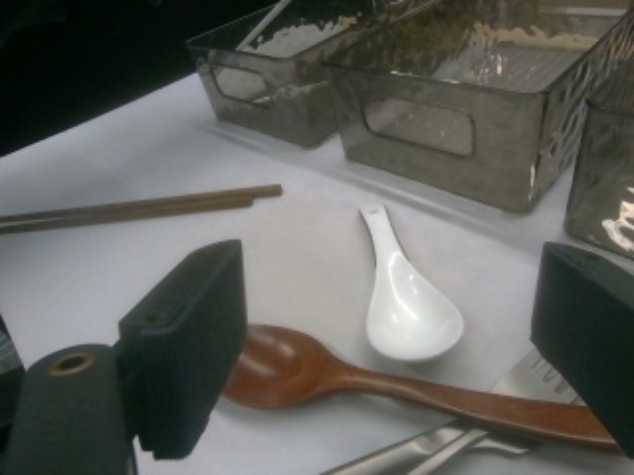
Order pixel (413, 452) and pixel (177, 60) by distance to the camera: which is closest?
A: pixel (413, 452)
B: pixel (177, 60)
A

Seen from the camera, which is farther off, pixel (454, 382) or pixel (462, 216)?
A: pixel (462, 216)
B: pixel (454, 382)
A

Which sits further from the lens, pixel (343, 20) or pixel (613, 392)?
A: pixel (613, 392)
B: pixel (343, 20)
B

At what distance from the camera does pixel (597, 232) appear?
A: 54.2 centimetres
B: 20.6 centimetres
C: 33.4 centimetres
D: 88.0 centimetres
B

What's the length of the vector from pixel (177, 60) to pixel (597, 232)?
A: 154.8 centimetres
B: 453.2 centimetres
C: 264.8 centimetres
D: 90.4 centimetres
D

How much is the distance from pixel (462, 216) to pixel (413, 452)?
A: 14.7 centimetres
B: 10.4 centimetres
A

